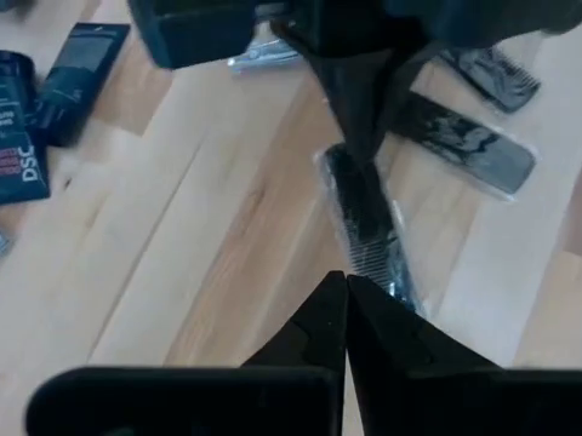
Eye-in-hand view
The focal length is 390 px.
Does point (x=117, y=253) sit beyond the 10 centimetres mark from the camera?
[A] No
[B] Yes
[B]
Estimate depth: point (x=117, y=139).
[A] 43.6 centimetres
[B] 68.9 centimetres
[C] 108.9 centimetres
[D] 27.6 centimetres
[D]
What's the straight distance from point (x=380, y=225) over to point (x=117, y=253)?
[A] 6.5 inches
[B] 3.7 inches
[A]
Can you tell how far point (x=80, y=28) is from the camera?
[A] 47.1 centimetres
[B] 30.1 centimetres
[B]
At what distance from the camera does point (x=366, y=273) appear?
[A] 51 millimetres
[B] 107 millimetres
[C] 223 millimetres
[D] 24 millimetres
[C]
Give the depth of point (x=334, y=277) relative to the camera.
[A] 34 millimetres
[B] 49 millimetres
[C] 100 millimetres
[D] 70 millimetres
[C]
